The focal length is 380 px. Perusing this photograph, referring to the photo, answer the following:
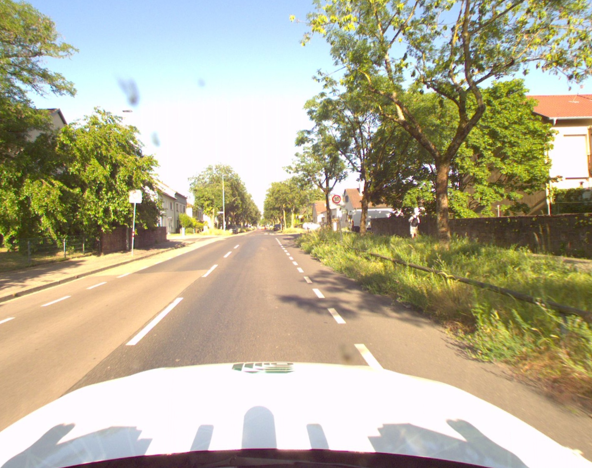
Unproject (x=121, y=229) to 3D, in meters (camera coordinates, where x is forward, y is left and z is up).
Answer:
(21.76, 10.61, 0.24)

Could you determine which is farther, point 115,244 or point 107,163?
point 115,244

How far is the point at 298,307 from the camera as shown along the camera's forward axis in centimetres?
690

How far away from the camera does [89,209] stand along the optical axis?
16.9 m

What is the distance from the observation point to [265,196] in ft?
259

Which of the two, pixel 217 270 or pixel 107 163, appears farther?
pixel 107 163

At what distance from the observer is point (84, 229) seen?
17.8 metres

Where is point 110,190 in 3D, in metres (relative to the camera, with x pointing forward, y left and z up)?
(18.18, 9.47, 2.16)

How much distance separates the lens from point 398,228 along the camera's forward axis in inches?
1096

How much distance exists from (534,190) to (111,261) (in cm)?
2649

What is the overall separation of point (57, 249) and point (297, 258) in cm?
1195

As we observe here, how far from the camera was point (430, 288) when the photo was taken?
21.3ft

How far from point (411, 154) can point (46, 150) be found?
1899 centimetres

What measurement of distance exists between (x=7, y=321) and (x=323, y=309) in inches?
219

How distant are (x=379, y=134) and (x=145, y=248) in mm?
16115

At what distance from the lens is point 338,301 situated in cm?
737

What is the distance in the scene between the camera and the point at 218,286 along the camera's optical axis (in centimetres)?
903

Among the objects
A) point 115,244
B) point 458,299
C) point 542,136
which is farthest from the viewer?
point 542,136

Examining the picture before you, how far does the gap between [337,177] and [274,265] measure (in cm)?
1719

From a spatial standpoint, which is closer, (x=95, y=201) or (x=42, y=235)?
(x=42, y=235)

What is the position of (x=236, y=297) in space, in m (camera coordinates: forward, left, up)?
(7.77, 1.27, -1.29)

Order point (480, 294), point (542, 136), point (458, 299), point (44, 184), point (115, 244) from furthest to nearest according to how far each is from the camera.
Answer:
point (542, 136), point (115, 244), point (44, 184), point (458, 299), point (480, 294)

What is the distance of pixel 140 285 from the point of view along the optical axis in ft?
31.7
